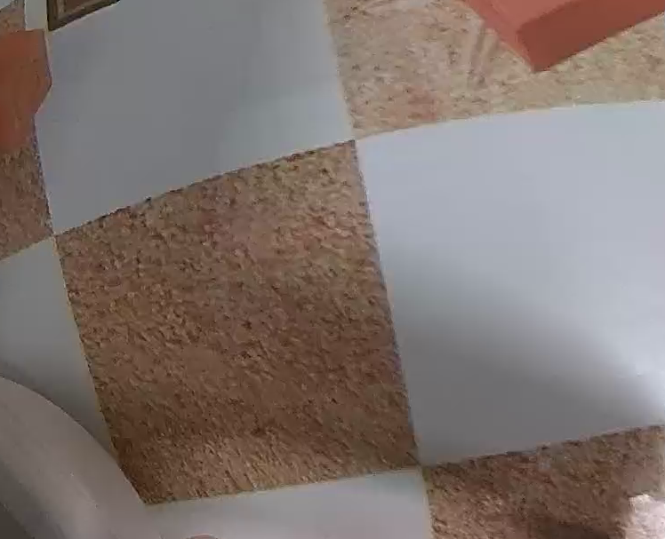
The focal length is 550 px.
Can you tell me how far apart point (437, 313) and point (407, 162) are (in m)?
0.029

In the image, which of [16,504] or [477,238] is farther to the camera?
[477,238]

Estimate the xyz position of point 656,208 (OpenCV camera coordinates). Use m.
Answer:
(0.062, -0.015, 0.093)

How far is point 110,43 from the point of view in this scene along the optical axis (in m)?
0.107

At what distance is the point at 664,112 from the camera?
0.092m

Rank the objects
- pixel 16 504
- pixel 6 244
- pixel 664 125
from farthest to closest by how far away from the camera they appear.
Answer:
pixel 6 244 > pixel 664 125 > pixel 16 504

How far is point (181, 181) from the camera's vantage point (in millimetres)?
106

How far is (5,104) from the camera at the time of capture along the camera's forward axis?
0.366ft

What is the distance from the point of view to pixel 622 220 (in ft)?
0.310

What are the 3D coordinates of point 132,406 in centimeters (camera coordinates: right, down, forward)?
(-4.4, 2.8, 11.1)

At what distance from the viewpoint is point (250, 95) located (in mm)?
103

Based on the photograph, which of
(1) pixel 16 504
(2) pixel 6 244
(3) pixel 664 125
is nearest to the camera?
(1) pixel 16 504

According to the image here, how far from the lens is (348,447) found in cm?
10.5

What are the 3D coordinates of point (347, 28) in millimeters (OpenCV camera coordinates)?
(2, -47, 100)

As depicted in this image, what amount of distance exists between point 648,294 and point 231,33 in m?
0.096

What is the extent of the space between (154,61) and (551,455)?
0.375 feet

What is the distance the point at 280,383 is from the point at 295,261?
2.4 centimetres

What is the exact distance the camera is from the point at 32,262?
11.3cm

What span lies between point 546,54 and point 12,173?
11.6 cm

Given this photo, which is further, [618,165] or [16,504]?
[618,165]

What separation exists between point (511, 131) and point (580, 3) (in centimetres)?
3.3

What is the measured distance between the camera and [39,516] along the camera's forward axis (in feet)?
0.199
